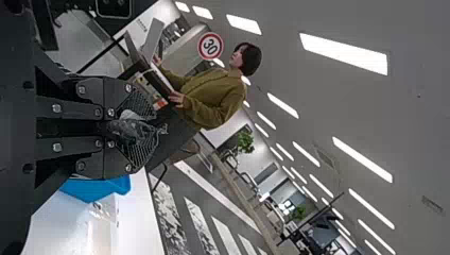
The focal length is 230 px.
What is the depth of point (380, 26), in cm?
221.0
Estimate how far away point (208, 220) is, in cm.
346.4
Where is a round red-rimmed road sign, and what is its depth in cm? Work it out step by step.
Position in the image: (210, 41)
Edges: (210, 33), (210, 60)
Apparent size = 60 − 33 = 27 px
Real size ≈ 41.6 cm
Distance = focal length × real size / apparent size = 230 × 41.6 / 27 = 354.4 cm
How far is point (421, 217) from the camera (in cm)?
388.2
